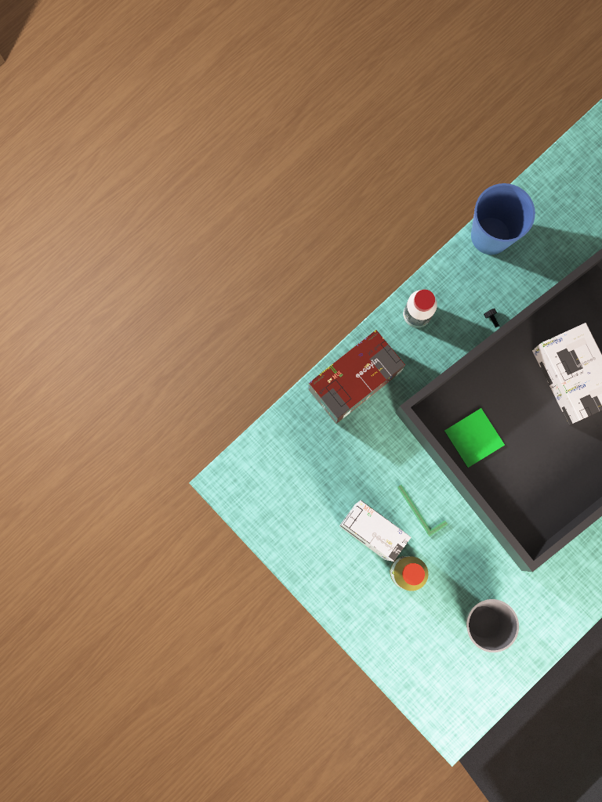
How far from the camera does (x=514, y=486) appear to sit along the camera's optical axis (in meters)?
1.552

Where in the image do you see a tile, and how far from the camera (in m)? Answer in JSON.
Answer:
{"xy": [474, 438], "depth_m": 1.559}

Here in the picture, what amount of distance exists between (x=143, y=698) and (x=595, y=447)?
1279mm

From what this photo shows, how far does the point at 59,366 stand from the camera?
245.8 centimetres

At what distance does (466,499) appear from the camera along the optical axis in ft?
5.032

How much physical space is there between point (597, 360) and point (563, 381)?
60 mm

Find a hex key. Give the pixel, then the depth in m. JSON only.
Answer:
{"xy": [418, 514], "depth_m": 1.543}

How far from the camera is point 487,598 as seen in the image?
5.029ft

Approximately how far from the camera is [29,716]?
92.42 inches

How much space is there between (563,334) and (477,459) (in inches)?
8.78

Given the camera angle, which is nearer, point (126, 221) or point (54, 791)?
point (54, 791)

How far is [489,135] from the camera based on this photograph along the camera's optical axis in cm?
253.6

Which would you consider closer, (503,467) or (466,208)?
(503,467)

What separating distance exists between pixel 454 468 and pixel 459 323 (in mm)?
241

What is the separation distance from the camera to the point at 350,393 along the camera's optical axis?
1504mm

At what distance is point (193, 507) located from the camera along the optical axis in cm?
241.2

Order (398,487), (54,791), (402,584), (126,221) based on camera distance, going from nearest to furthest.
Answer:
1. (402,584)
2. (398,487)
3. (54,791)
4. (126,221)

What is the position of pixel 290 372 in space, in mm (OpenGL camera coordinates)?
(-25, 68, -2455)

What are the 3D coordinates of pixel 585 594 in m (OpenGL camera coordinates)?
(0.420, -0.287, -1.533)
